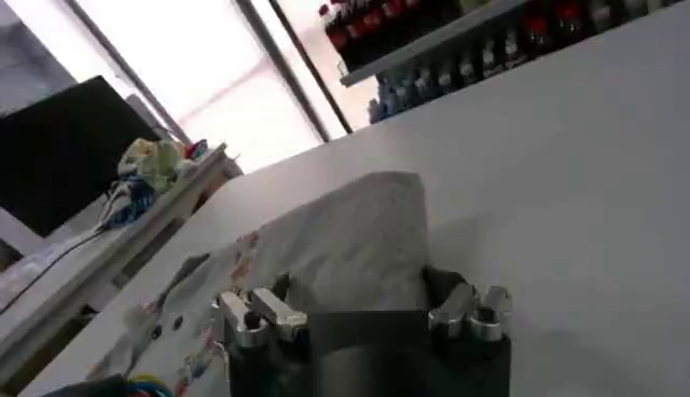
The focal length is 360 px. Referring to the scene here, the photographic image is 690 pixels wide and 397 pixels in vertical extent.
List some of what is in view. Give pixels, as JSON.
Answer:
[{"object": "cloth", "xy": [345, 248]}]

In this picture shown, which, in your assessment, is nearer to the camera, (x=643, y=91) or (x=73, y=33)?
(x=643, y=91)

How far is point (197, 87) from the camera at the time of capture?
2.49 m

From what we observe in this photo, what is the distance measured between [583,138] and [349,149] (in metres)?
0.29

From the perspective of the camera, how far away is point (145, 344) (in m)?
0.34

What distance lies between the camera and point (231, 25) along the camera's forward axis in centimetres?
208.8

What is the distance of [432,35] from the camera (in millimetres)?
1098

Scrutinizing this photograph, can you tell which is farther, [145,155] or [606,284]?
[145,155]

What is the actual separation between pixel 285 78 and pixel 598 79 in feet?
6.62

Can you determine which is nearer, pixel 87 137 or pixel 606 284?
pixel 606 284

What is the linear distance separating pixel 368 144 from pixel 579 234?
30.6 centimetres

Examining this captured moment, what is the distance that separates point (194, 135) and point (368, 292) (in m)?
2.95

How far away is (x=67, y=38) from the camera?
2507mm

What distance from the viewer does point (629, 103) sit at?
26.1 cm

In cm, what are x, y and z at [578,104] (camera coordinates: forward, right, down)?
(29.3, 19.0, -8.4)

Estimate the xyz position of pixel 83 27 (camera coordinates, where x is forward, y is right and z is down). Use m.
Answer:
(2.402, -1.804, -1.207)

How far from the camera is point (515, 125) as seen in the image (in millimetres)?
316

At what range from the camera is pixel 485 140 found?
32.3 cm
